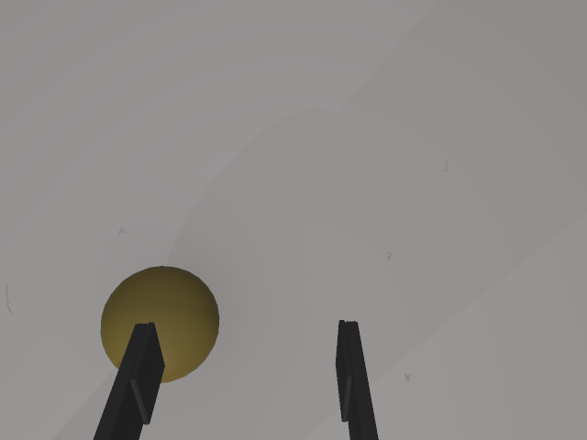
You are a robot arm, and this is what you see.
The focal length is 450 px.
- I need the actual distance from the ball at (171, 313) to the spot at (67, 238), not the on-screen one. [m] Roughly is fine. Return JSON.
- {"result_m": 0.07}
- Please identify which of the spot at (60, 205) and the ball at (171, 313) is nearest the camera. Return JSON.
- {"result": "ball at (171, 313)"}
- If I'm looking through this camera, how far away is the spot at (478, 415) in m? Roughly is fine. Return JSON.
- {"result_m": 0.17}
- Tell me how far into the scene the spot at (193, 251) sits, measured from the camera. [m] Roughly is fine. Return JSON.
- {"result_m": 0.17}
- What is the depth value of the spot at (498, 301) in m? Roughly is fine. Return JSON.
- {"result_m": 0.17}
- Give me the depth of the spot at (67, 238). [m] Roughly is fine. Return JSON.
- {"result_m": 0.18}
